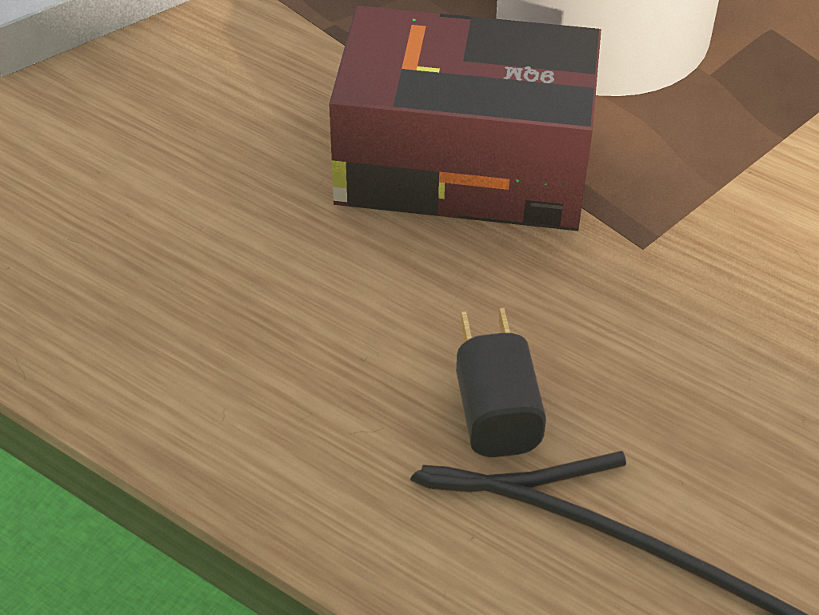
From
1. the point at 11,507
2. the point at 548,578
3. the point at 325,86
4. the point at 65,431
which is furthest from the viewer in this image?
the point at 11,507

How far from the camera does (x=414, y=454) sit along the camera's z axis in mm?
448

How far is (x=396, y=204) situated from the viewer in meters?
0.515

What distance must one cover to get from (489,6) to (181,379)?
22.7cm

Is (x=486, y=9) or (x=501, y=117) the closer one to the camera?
(x=501, y=117)

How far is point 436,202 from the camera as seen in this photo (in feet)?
1.677

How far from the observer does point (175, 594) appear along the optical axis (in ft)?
4.050

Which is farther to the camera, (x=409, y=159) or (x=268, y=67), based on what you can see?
(x=268, y=67)

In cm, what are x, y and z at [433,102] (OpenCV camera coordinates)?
(0.8, -6.9, 48.2)

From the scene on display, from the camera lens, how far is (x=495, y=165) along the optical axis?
49.3 cm

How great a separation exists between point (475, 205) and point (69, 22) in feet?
0.613

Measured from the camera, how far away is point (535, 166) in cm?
49.1

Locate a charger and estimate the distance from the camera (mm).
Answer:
(499,391), 434 mm

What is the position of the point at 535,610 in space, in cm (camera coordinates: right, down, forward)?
(3.7, 8.8, 41.3)

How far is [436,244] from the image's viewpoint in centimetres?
50.8

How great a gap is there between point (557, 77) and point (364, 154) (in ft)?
0.236

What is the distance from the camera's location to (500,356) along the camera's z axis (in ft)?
1.453

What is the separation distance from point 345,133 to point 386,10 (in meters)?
0.055
